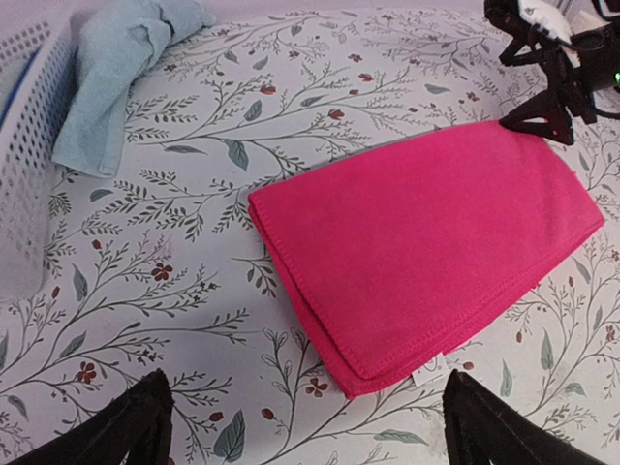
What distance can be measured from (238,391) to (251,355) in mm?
24

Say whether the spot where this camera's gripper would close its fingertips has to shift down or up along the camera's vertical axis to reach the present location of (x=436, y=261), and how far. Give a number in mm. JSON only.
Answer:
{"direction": "up", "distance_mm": 29}

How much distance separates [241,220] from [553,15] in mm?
325

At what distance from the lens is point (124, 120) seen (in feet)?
0.92

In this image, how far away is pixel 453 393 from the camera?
8.6cm

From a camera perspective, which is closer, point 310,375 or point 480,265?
point 310,375

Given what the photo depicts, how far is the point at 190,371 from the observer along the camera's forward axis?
0.595 ft

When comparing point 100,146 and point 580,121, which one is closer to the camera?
point 100,146

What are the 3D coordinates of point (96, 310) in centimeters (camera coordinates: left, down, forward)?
(14.7, 5.8, 19.5)

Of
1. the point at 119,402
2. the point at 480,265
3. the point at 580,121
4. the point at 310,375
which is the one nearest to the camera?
the point at 119,402

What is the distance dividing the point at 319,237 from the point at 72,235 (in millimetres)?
198

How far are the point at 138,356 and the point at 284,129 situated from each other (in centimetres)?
21.4

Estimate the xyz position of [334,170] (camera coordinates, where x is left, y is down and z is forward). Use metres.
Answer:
(-0.021, -0.043, 0.245)

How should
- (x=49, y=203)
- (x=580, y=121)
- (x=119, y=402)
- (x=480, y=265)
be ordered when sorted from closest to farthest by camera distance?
(x=119, y=402), (x=480, y=265), (x=49, y=203), (x=580, y=121)

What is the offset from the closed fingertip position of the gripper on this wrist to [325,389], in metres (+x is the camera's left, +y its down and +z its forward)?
(-0.010, 0.045, 0.087)

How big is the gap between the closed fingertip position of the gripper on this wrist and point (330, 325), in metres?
0.10

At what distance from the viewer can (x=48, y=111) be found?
0.715 feet

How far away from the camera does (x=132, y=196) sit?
0.791 ft

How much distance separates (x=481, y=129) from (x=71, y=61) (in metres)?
0.44

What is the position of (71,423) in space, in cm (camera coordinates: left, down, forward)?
(15.7, 13.0, 15.4)

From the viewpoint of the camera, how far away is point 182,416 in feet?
0.55

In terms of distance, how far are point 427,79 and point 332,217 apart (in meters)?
0.23

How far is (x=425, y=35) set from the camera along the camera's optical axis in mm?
391

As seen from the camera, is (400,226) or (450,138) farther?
(450,138)

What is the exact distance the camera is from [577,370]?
183 mm

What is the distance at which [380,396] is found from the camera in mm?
180

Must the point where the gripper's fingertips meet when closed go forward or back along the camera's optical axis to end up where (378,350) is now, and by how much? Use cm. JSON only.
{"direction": "forward", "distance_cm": 8.9}
